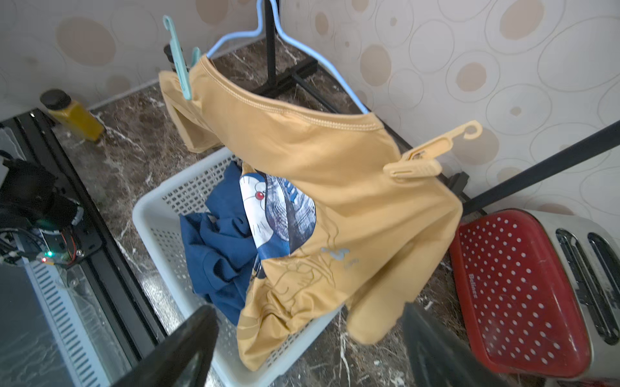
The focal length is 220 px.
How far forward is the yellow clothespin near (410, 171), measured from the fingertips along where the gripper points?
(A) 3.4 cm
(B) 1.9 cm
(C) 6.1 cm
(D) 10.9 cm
(D) 10.9 cm
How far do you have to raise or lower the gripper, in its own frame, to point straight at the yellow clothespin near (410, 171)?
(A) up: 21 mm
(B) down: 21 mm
(A) up: 21 mm
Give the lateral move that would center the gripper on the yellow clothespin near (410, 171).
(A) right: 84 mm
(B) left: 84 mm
(A) right: 84 mm
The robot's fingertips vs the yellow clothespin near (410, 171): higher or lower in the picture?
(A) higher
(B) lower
(B) lower
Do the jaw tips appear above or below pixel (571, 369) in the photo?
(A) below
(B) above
(B) above
